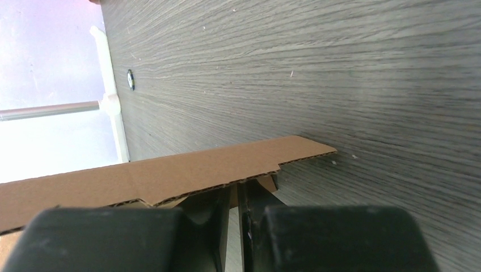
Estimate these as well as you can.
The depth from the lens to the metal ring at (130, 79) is 45.8 cm.
